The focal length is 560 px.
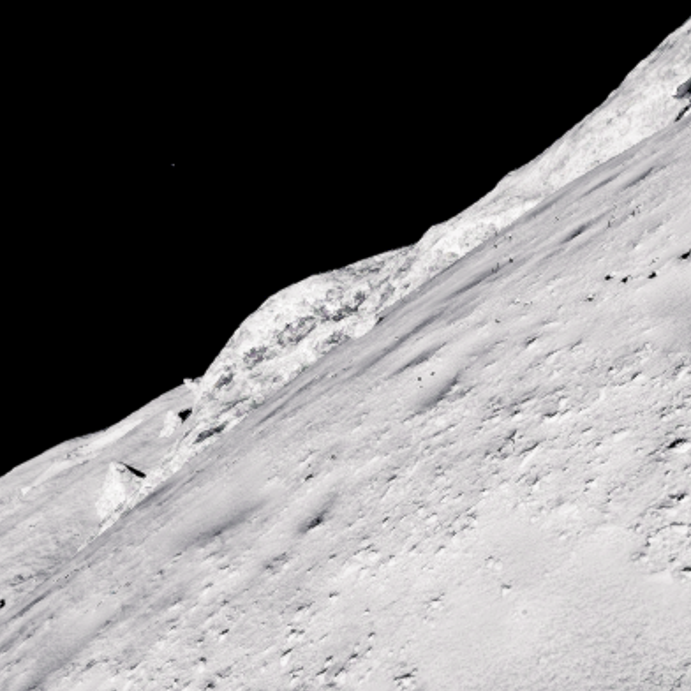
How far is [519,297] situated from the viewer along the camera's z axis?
5.38 metres

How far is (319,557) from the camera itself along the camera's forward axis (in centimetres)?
375

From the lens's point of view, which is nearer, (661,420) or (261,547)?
(661,420)

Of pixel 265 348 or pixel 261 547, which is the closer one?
pixel 261 547

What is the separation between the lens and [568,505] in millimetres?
2686

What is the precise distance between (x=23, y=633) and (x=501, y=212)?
941cm

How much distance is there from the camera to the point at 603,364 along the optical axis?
3472 millimetres

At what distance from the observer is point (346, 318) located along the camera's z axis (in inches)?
475

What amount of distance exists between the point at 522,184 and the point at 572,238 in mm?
5944

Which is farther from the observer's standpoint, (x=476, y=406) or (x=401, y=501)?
(x=476, y=406)

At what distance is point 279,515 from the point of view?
468cm

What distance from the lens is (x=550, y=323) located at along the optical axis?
442cm

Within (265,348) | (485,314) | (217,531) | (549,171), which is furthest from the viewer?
(265,348)

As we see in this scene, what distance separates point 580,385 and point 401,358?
283 cm

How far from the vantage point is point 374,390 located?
5707mm

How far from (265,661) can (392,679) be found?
38.6 inches

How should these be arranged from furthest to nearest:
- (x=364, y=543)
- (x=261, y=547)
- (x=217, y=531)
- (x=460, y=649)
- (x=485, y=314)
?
(x=485, y=314), (x=217, y=531), (x=261, y=547), (x=364, y=543), (x=460, y=649)

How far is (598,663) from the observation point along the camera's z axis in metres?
1.96

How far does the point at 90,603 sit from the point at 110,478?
19.1 m

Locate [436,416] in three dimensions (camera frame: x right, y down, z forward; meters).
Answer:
(0.72, 0.56, 4.35)

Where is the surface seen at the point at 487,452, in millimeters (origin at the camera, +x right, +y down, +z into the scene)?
(911, 677, 3510)

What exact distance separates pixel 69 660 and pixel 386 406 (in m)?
3.28

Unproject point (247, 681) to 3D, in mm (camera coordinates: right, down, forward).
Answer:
(-516, 1830, 3170)
